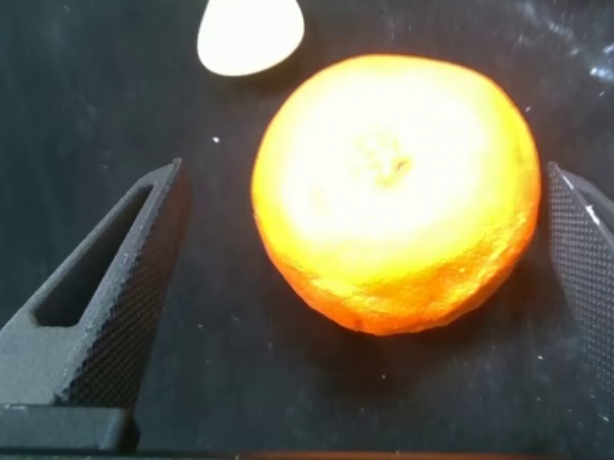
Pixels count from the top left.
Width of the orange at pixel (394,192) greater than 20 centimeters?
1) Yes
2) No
2)
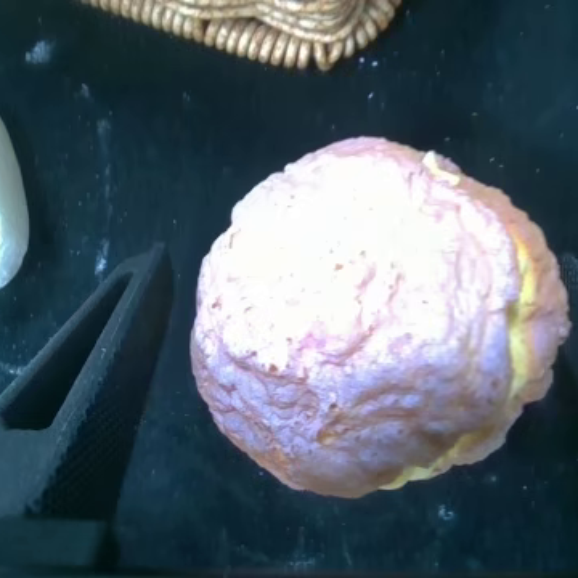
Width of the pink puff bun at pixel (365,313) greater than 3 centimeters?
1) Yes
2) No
1)
